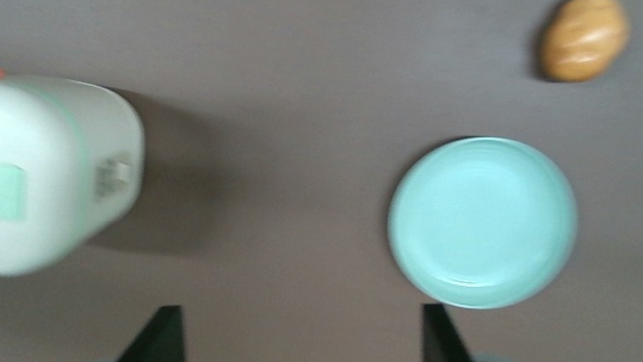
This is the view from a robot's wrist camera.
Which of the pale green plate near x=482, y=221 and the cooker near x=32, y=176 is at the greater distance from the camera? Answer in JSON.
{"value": "pale green plate"}
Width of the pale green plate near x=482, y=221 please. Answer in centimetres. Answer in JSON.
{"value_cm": 21.8}
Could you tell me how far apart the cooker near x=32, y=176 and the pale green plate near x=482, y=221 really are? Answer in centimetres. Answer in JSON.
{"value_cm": 44.1}
